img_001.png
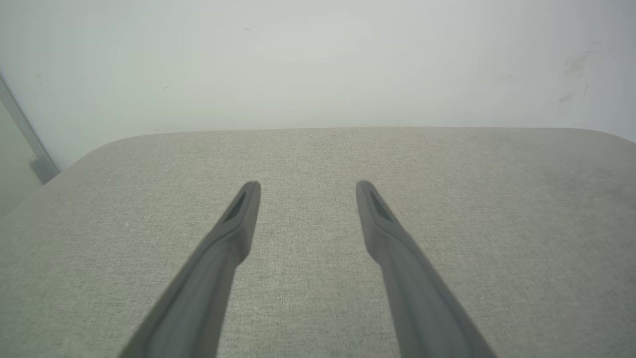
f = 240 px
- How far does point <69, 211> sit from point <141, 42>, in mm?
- 432 mm or so.
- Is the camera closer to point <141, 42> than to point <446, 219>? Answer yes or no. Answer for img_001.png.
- No.
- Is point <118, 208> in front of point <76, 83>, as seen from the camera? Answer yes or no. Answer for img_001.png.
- Yes.
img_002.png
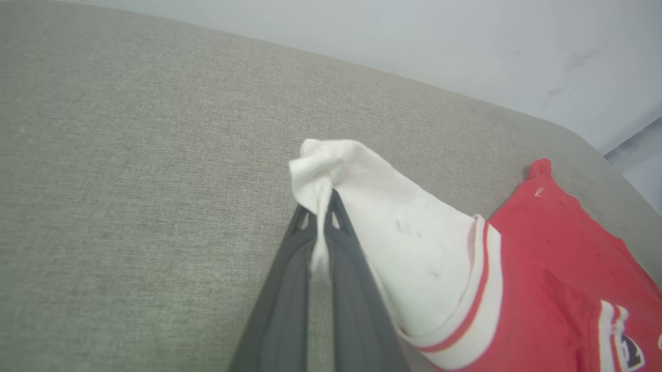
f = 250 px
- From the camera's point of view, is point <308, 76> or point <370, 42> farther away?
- That would be point <370, 42>.
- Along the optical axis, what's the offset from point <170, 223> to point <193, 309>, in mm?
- My estimate is -24 mm.
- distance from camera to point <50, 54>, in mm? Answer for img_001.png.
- Maybe 535 mm.
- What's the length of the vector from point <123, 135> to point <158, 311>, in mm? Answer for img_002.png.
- 135 mm
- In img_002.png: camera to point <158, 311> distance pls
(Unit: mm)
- 129 mm.
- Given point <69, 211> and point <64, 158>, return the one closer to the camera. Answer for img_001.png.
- The closer one is point <69, 211>.
